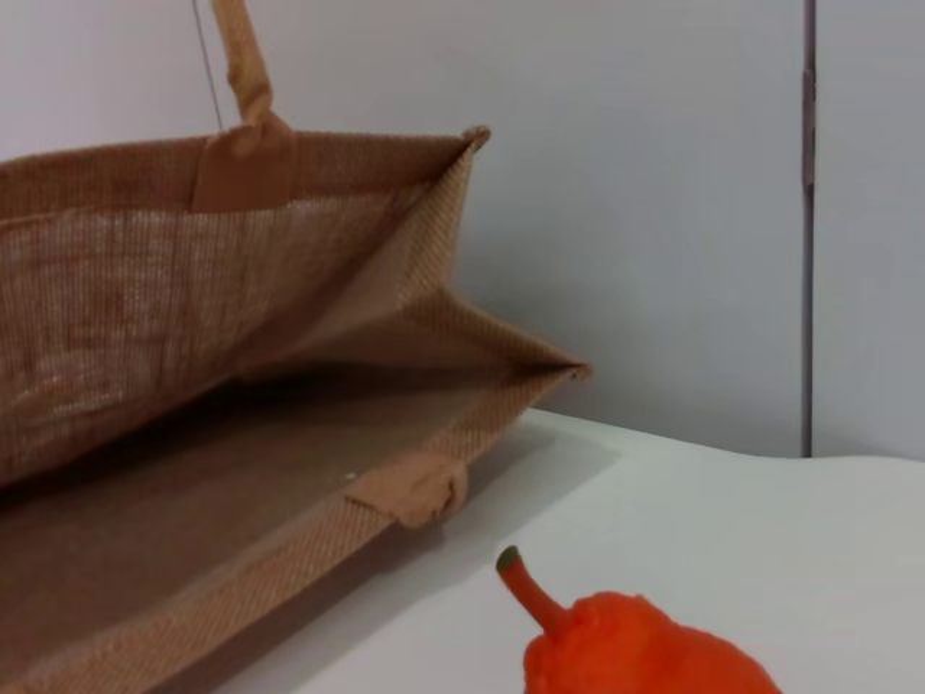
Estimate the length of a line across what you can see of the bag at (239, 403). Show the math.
Actual size: about 15.6 cm
Edges: (90, 149), (335, 567)
Size in pixels = sqrt((335 - 90)^2 + (567 - 149)^2) = 485 px
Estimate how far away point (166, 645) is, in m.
0.267
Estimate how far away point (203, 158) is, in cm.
29.2
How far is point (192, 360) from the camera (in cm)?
38.3
